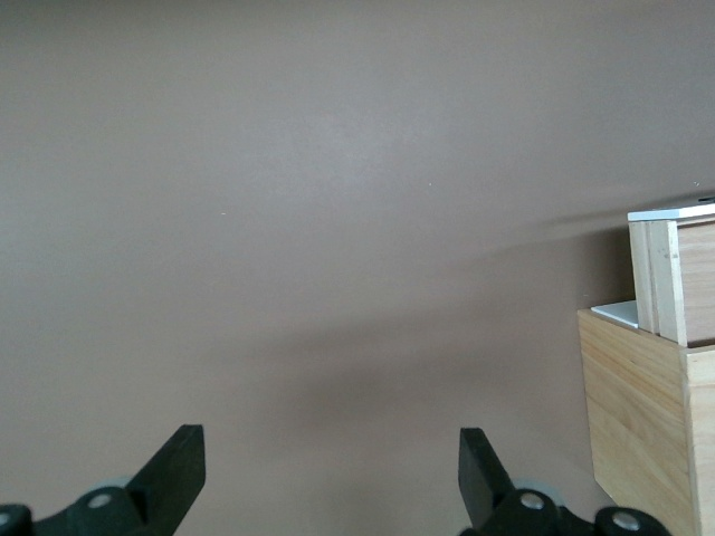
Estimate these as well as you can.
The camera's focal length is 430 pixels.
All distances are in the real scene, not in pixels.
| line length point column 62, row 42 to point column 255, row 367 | 483 millimetres |
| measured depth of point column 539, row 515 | 98 millimetres |
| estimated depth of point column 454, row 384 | 601 millimetres |
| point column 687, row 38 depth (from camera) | 549 millimetres |
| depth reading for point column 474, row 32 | 545 millimetres |
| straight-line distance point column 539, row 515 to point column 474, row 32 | 583 millimetres |
